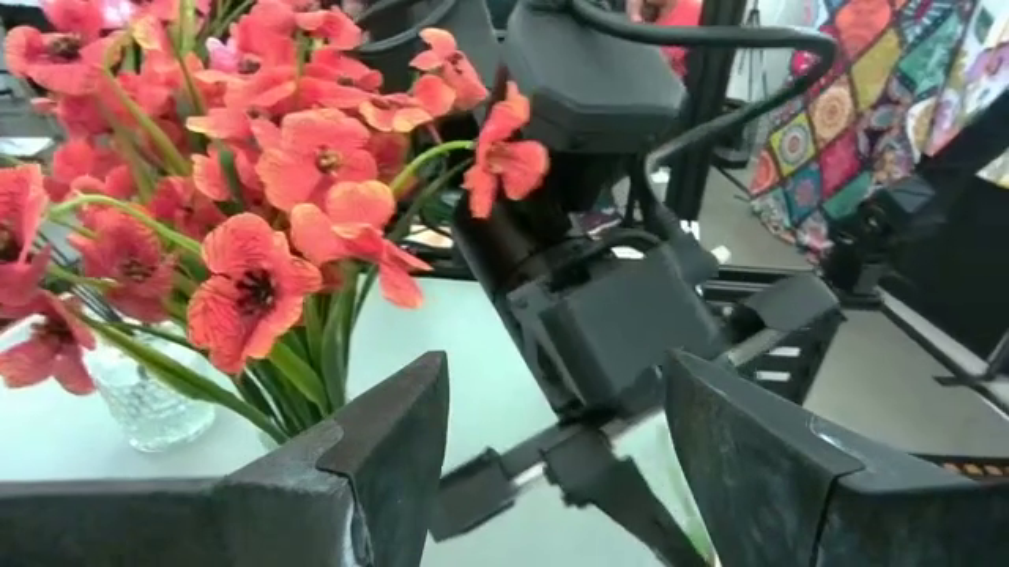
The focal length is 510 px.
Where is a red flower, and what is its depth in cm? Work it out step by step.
Location: (246, 301)
Edges: (194, 343), (286, 242)
Apparent size = sqrt((286 - 194)^2 + (343 - 242)^2) = 137 px
Real size ≈ 3.1 cm
Distance = focal length * real size / apparent size = 510 * 3.1 / 137 = 11.5 cm
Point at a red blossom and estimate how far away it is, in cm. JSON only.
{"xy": [48, 356], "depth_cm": 13.8}
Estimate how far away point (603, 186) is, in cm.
18.6
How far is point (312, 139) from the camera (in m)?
0.154
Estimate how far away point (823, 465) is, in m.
0.060
